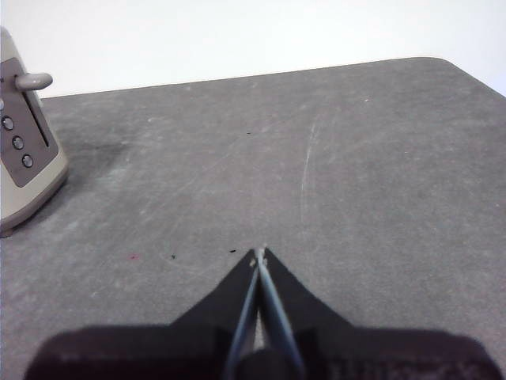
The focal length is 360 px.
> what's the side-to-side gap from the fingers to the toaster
It comes to 9.2 in to the left.
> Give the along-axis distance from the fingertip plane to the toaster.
9.9 in along the approach axis.
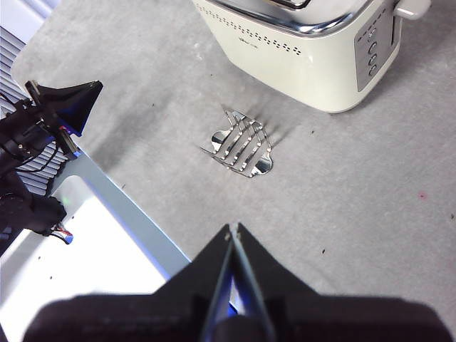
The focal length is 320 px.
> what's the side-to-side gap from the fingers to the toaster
It comes to 3.5 in to the right.
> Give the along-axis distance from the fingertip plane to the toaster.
9.1 in along the approach axis.
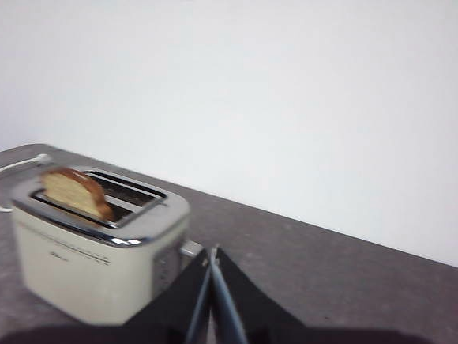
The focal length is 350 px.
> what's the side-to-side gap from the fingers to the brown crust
It comes to 6.9 in to the left.
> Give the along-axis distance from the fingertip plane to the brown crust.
13.0 in along the approach axis.
